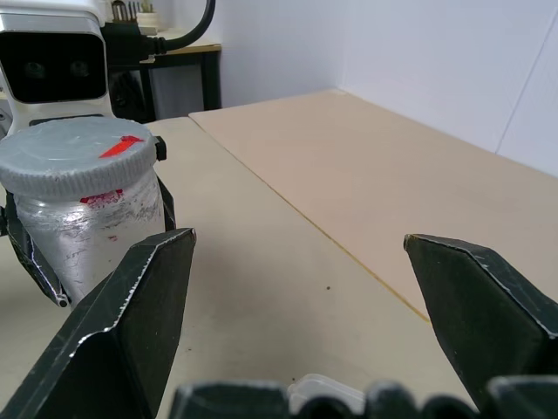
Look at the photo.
* **depth offset the spot at pixel x=365, y=273 relative to the spot at pixel x=179, y=41 (cm):** 15
